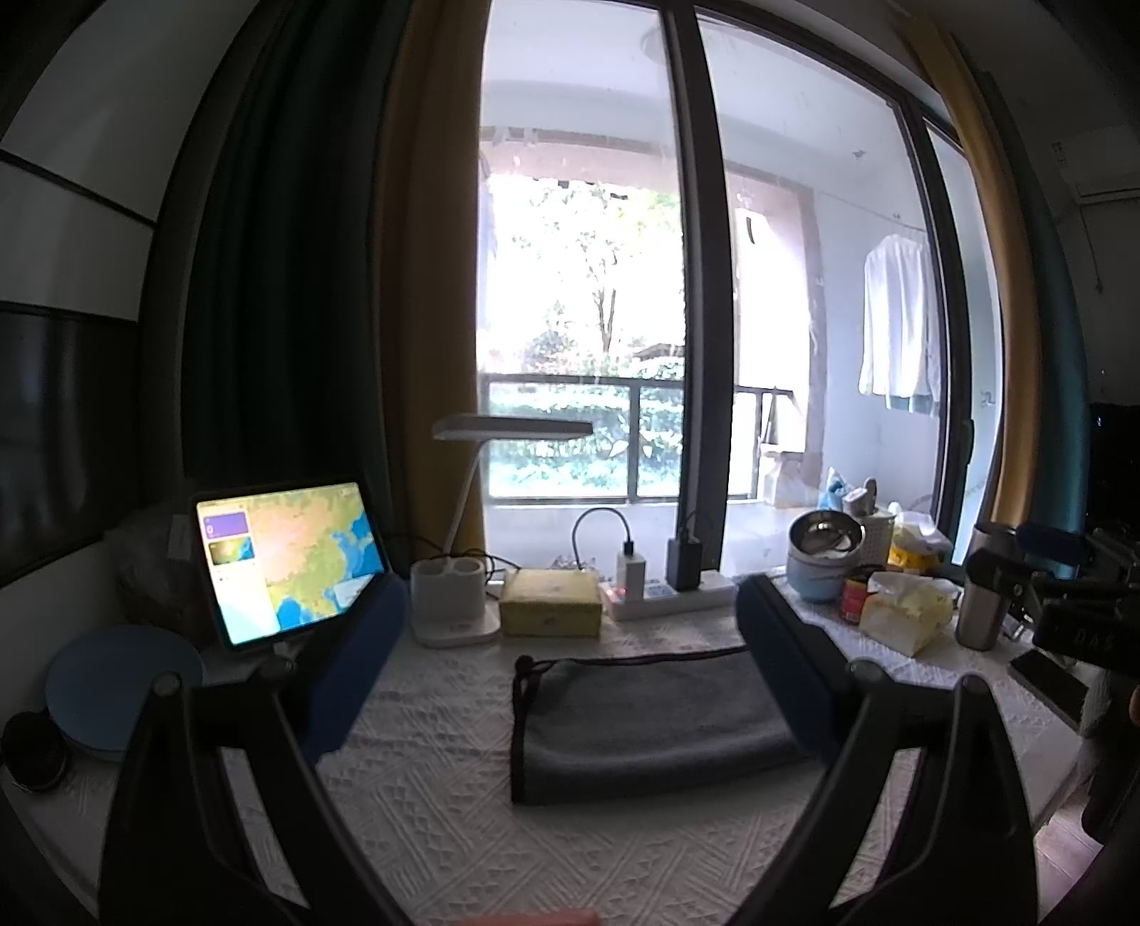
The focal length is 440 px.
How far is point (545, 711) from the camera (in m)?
0.339
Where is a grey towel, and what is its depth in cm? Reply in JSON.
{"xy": [643, 724], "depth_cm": 32.4}
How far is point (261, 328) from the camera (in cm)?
45.6
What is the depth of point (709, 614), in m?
0.551
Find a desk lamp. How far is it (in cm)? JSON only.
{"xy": [453, 612], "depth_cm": 49.5}
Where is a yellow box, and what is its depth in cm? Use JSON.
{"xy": [543, 602], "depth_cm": 48.7}
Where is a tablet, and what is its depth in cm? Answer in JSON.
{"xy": [291, 558], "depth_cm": 42.5}
